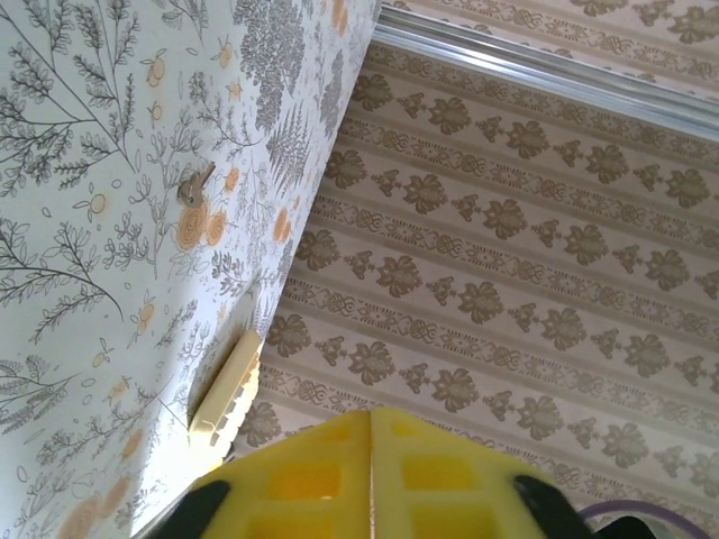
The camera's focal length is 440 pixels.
[INFO] dist point [628, 101] to point [109, 355] (cm): 80.7
[INFO] Euclidean point [504, 18]–point [349, 310] (cm): 50.7
[INFO] point [686, 466] z distance from camera (cm): 65.5
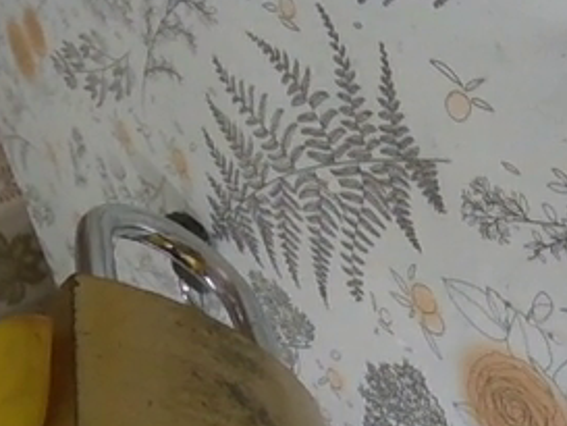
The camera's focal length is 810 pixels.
[INFO] dist point [316, 323] to point [499, 208] (cm): 12.0
[INFO] Euclidean point [470, 192]–point [198, 339] (cm): 12.8
[INFO] point [470, 192] z distance from camera (cm): 22.1
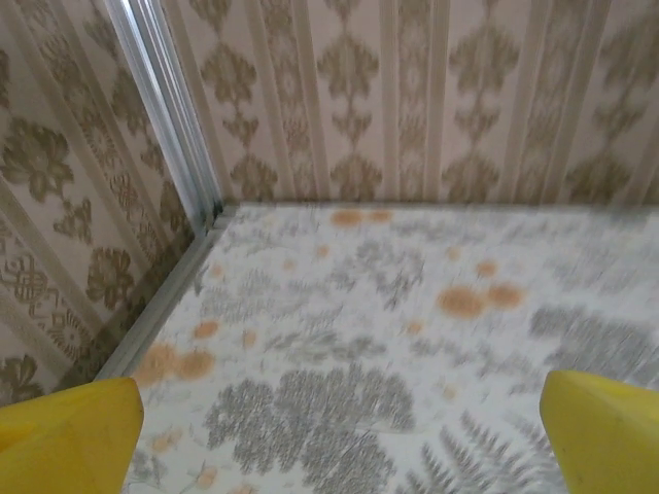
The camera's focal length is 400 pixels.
[INFO] dist point [385, 136] to point [250, 294] (cm): 24.4
[INFO] Euclidean point [326, 176]–point [292, 55] (cm): 15.2
[INFO] point [292, 55] z distance from camera (cm): 44.3
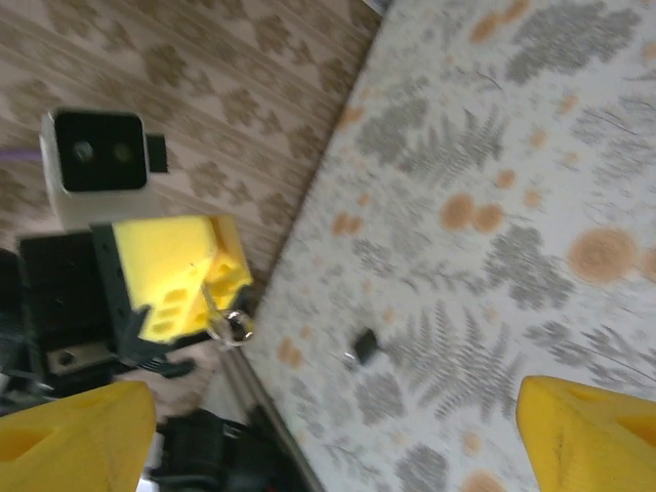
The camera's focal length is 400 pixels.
[INFO] dist point [428, 190] to point [50, 153] (cm): 35.9
[INFO] Euclidean point [625, 304]–point [370, 135] (cm): 42.4
[INFO] point [130, 60] z distance from camera (cm): 62.3
